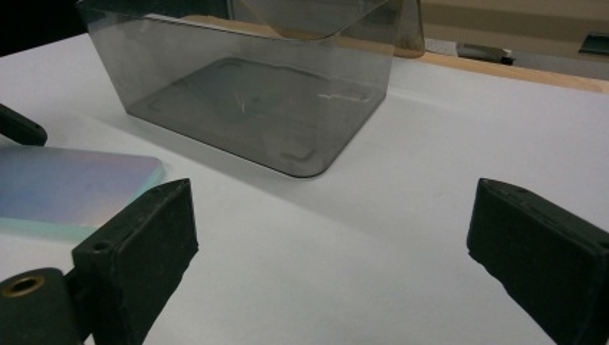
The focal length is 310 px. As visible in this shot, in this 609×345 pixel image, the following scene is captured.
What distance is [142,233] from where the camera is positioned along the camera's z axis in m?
0.067

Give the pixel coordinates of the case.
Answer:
(72, 187)

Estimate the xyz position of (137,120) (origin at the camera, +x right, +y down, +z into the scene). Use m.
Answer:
(-0.159, -0.050, 0.297)

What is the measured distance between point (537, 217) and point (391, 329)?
9.8 centimetres

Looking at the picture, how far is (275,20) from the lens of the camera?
0.355 meters

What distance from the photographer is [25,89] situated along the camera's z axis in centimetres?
35.7

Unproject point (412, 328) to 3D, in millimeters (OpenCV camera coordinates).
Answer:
(51, 73, 145)

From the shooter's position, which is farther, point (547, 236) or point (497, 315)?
point (497, 315)

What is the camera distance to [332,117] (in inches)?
8.17

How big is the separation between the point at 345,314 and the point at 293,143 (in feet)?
0.352

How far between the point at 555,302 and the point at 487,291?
10.3 centimetres

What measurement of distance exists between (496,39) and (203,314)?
1414 millimetres

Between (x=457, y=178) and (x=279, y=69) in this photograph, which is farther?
(x=457, y=178)

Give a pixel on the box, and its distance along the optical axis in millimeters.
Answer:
[244, 79], 193 millimeters

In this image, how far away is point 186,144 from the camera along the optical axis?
26.4cm

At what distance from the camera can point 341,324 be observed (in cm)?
14.8

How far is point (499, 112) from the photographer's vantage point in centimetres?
28.9

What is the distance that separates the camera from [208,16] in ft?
1.192

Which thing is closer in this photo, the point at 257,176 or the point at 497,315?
the point at 497,315
